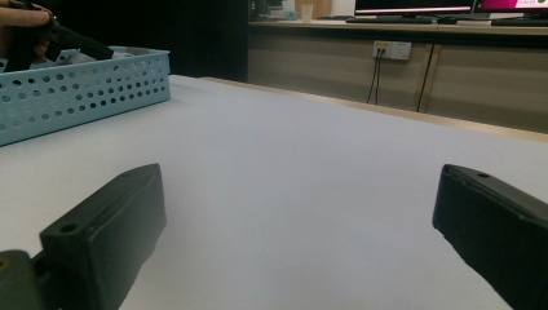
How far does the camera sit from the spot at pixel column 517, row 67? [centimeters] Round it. The spot at pixel column 517, row 67 has a depth from the camera of 111 centimeters.
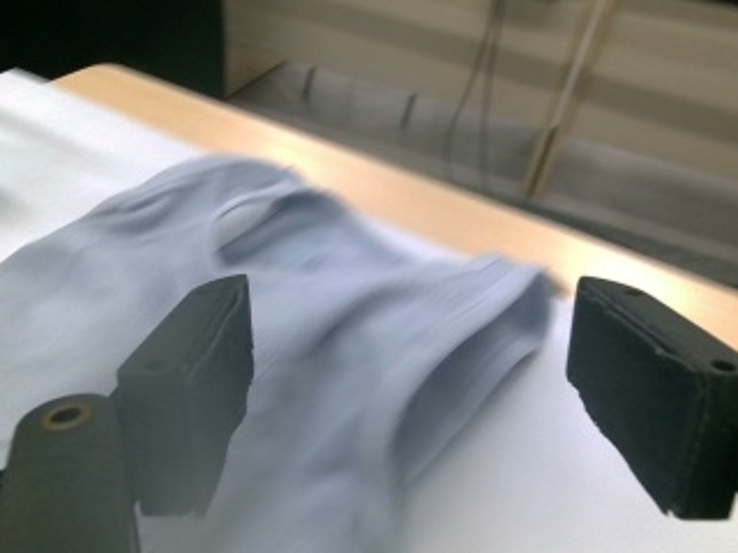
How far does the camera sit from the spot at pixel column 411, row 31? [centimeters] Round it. The spot at pixel column 411, row 31 has a depth from the camera of 133 centimeters.
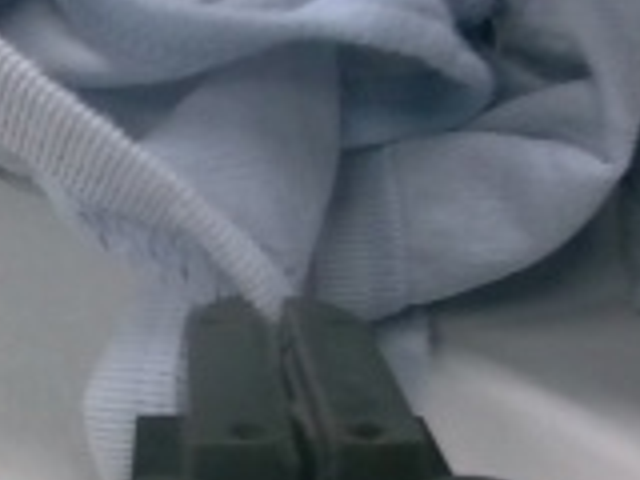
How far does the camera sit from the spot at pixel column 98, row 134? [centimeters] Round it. The spot at pixel column 98, row 134 has a depth from the camera of 10 centimeters.
